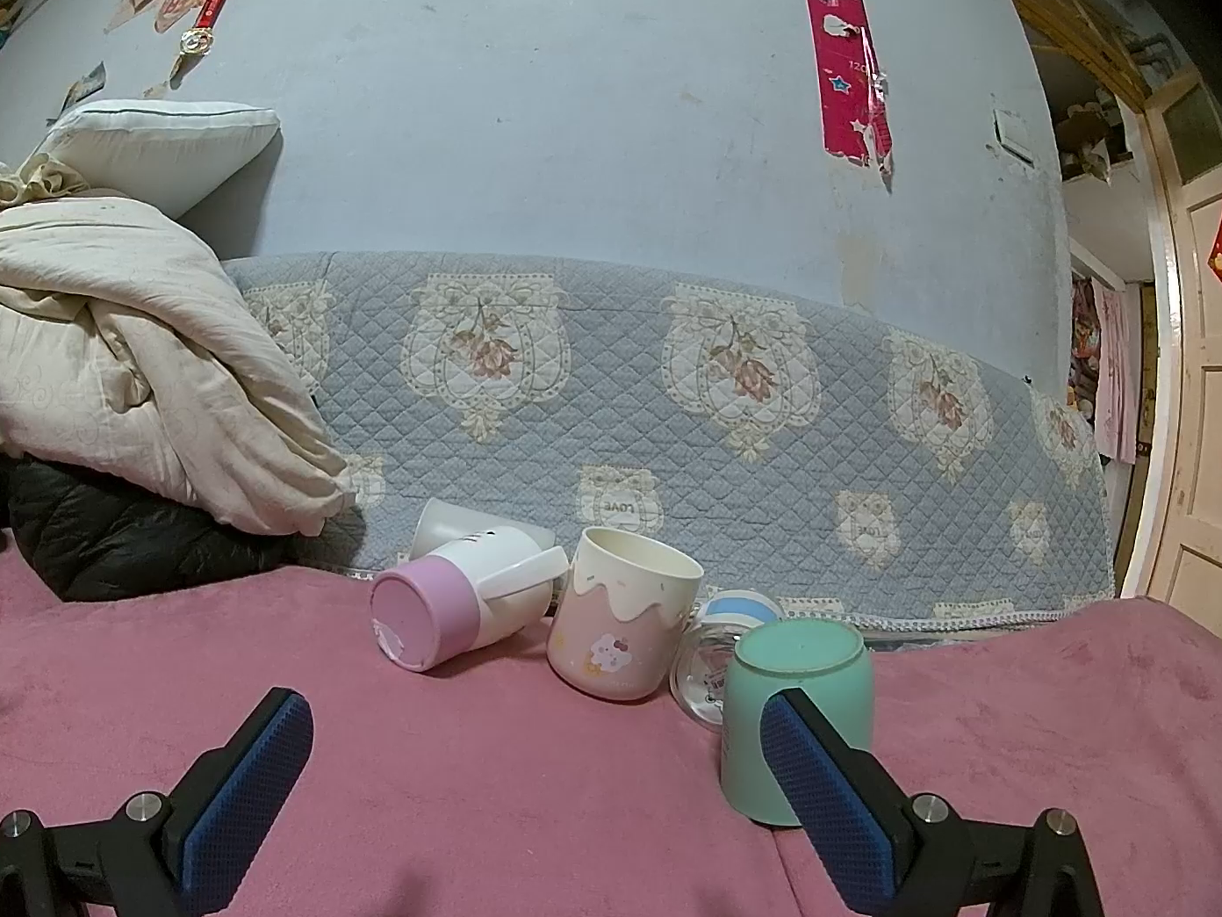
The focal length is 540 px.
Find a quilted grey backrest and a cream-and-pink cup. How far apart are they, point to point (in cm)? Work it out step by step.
Quilted grey backrest: pixel (715, 400), depth ≈ 55.6 cm
Cream-and-pink cup: pixel (622, 629), depth ≈ 31.1 cm
Difference across the image ≈ 24.8 cm
Depth difference = 55.6 − 31.1 = 24.5 cm
Total distance = √(difference across the image² + depth difference²) = √(24.8² + 24.5²) = 34.9 cm
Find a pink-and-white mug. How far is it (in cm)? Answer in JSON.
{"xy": [451, 616], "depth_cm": 30.0}
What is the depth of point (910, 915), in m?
0.04
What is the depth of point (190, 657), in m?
0.26
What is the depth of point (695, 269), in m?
0.62
